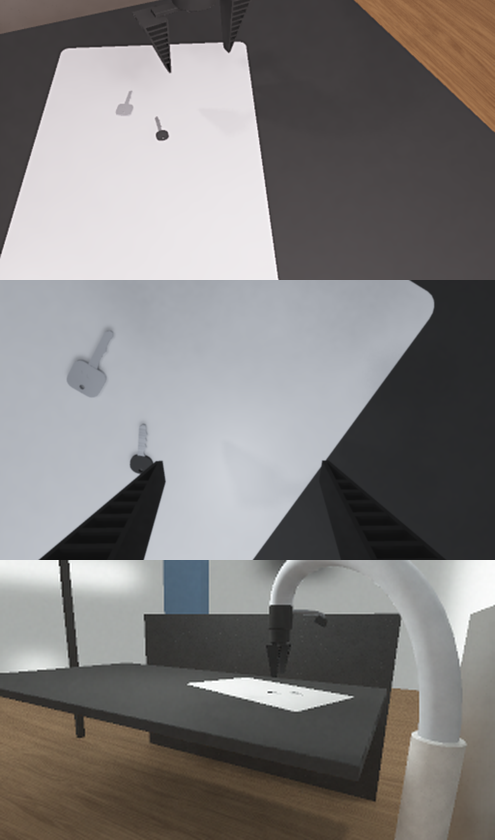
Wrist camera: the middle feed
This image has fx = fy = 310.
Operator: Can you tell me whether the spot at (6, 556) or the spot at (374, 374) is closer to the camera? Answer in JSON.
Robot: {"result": "spot at (374, 374)"}
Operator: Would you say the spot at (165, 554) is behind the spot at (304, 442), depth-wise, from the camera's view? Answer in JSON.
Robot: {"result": true}
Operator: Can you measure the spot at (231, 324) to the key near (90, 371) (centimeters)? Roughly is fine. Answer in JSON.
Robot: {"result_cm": 11}
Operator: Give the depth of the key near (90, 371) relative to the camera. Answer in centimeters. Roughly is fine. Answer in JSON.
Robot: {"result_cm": 24}
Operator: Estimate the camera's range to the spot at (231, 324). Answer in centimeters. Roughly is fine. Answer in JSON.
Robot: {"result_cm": 23}
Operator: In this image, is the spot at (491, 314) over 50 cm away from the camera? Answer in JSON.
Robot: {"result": false}
